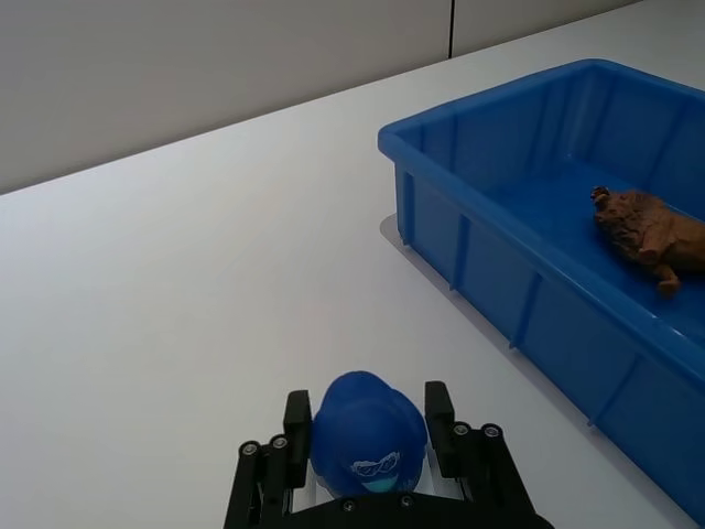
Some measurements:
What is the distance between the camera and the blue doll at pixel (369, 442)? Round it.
About 16 cm from the camera.

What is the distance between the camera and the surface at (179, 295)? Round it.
About 26 cm from the camera.

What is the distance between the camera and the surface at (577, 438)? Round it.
About 18 cm from the camera.

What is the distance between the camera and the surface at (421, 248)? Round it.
About 26 cm from the camera.

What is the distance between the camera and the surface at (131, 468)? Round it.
About 19 cm from the camera.

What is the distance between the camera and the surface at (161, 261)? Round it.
About 28 cm from the camera.

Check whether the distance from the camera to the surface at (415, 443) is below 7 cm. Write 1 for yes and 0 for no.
0

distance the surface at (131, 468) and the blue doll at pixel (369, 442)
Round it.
I get 11 cm.

